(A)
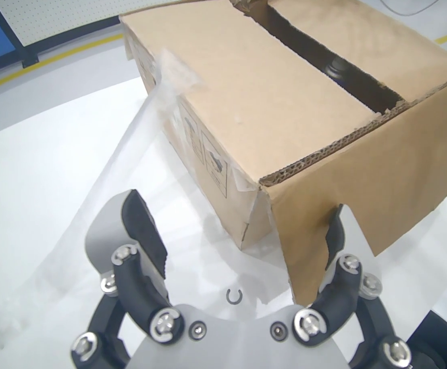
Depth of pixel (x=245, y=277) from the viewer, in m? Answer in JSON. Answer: {"result_m": 0.221}
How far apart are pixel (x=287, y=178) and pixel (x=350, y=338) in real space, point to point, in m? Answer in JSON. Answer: {"result_m": 0.219}
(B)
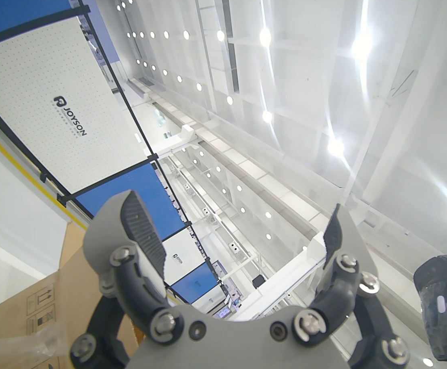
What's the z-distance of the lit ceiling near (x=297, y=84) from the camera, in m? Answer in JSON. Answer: {"result_m": 4.840}
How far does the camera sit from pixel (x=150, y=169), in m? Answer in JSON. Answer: {"result_m": 2.643}
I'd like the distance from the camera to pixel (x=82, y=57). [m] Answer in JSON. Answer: {"result_m": 1.768}
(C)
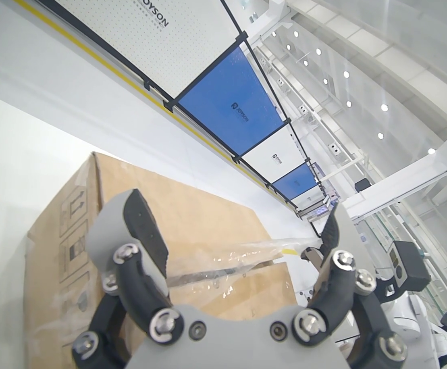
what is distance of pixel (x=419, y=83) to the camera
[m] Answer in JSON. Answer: {"result_m": 3.767}
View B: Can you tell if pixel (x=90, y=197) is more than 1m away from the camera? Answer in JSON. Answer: {"result": true}
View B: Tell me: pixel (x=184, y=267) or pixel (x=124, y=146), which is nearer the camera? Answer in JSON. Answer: {"result": "pixel (x=124, y=146)"}
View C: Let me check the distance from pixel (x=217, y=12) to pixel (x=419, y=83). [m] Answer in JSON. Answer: {"result_m": 4.892}
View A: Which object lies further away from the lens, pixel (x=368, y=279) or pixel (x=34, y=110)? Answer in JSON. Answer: {"result": "pixel (x=34, y=110)"}
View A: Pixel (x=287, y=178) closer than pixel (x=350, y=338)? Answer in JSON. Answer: {"result": true}
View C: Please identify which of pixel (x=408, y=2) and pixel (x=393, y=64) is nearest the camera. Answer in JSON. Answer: {"result": "pixel (x=408, y=2)"}
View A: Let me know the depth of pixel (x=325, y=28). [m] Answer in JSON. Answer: {"result_m": 0.222}
